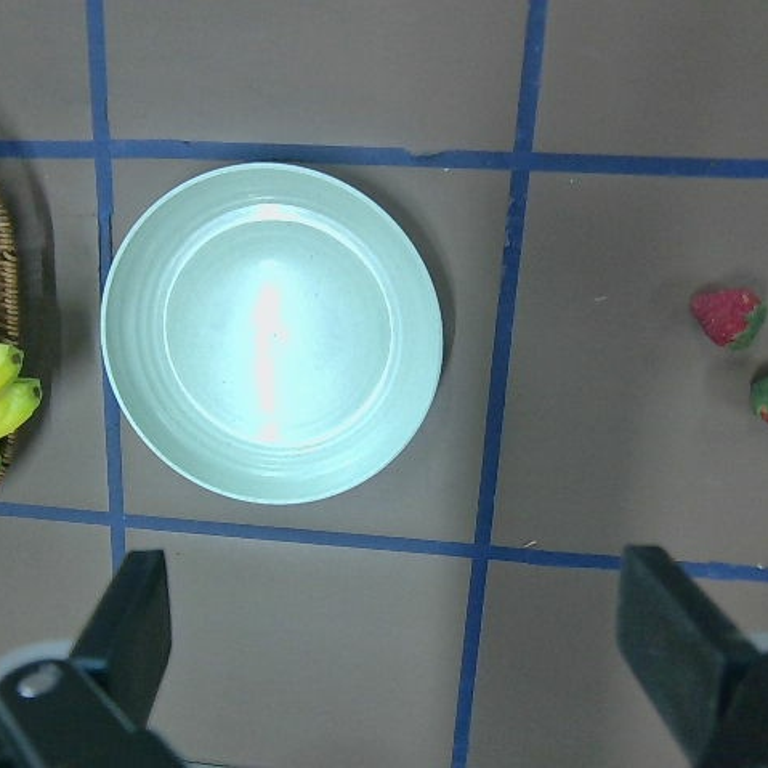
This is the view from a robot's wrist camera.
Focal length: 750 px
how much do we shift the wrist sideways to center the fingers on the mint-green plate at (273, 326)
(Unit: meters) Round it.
left 0.06 m
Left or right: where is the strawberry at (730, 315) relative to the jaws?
right
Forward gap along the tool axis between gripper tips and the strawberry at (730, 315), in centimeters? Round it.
25 cm
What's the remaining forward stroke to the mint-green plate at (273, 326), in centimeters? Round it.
29 cm
